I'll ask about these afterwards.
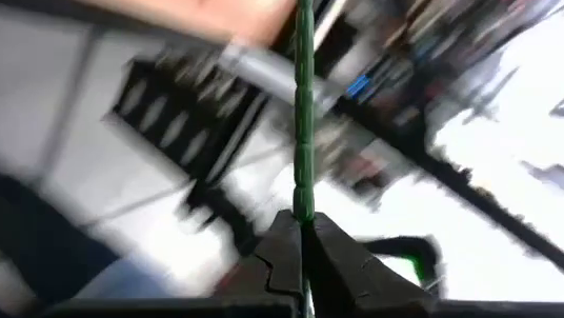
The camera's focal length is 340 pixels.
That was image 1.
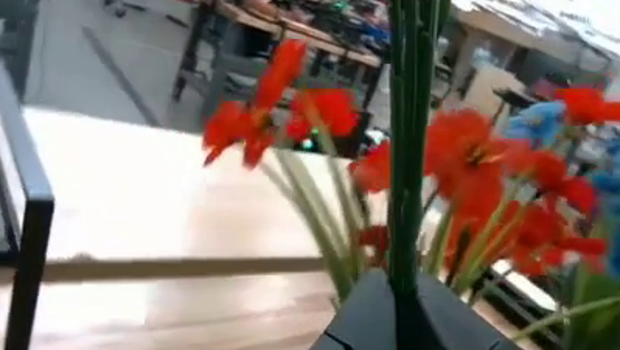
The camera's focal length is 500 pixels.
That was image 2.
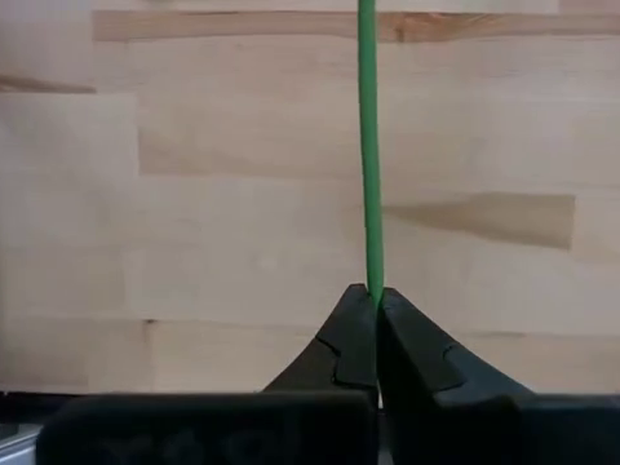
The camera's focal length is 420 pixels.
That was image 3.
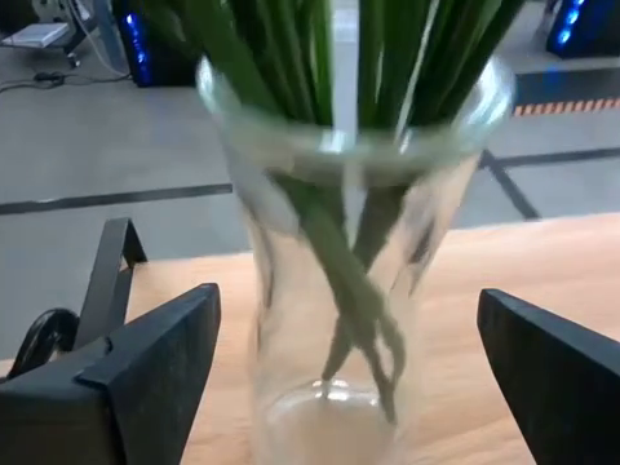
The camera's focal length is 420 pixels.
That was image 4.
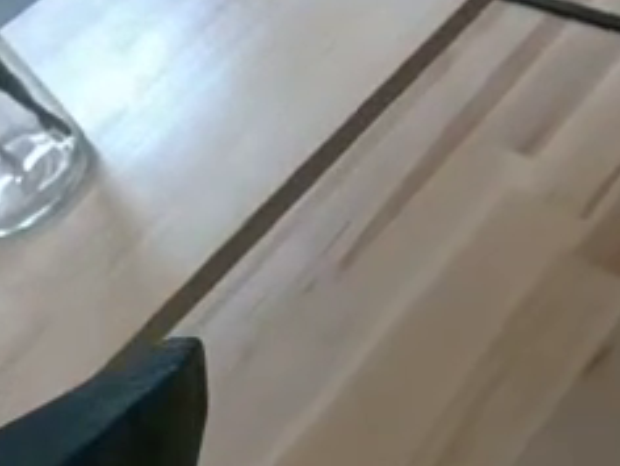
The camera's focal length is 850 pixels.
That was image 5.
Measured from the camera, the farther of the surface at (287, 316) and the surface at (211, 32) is the surface at (287, 316).
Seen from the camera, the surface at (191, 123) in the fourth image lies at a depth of 2.321 meters.
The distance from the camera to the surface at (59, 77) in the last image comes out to 0.370 meters.
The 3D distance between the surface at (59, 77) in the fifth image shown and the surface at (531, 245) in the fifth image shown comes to 0.236 meters.
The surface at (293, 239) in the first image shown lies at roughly 0.083 meters from the camera.
